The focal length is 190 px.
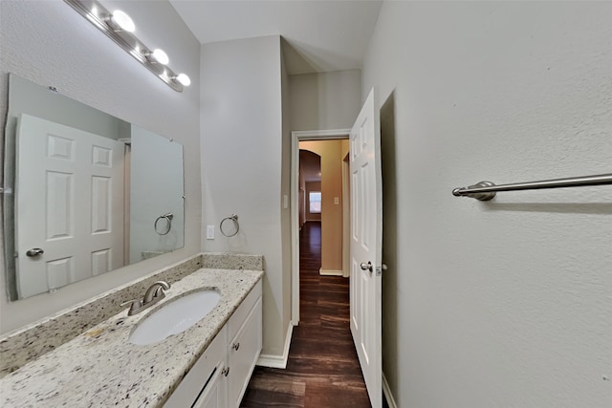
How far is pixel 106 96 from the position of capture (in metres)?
0.92

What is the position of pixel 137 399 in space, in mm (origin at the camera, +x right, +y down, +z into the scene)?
(-456, 529, 523)

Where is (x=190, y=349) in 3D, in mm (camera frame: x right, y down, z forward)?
(-416, 525, 699)

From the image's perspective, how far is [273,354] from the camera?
1537 millimetres

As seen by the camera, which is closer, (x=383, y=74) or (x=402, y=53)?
(x=402, y=53)

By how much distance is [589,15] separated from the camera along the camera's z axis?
0.33 metres

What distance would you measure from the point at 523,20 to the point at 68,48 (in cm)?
150

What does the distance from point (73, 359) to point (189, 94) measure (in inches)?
61.8

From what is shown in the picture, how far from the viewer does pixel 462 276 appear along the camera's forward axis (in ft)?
2.01

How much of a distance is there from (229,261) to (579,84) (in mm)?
1724

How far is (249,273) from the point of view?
143 cm

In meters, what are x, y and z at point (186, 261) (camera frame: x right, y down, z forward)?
(-0.84, 0.41, 1.37)

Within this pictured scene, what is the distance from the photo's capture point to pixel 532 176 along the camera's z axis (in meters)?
0.42

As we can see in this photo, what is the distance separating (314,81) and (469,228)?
198 cm

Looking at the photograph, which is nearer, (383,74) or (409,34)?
(409,34)

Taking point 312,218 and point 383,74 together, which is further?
point 312,218

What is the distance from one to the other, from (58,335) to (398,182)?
5.31 feet

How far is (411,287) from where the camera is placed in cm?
96

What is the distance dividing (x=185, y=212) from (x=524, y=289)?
1679 mm

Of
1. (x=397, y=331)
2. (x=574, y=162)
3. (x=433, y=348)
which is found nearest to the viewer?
(x=574, y=162)

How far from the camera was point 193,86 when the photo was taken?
4.91 feet

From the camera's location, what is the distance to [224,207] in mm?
1545

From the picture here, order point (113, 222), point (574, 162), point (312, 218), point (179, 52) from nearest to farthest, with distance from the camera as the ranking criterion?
point (574, 162) < point (113, 222) < point (179, 52) < point (312, 218)
